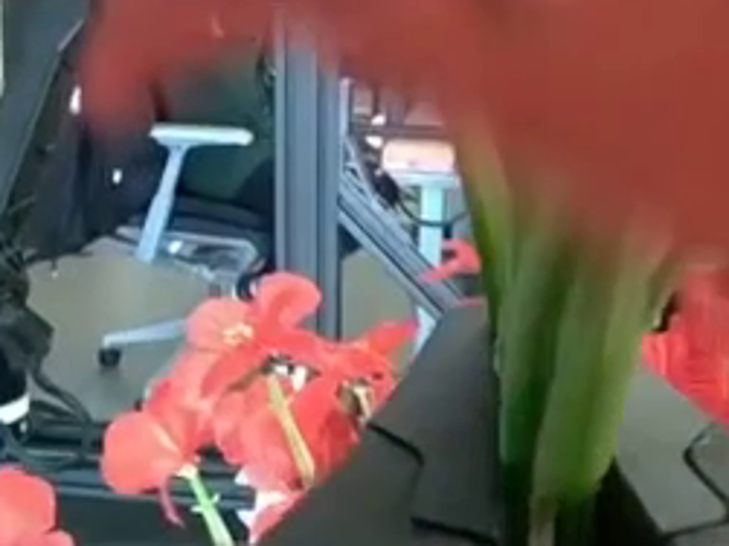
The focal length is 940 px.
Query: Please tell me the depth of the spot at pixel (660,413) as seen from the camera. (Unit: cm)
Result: 7.8 cm
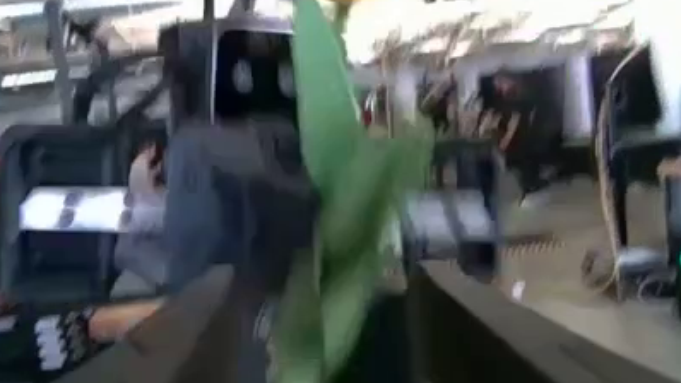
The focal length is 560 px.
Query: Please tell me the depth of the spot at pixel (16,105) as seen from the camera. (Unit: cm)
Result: 436.1 cm
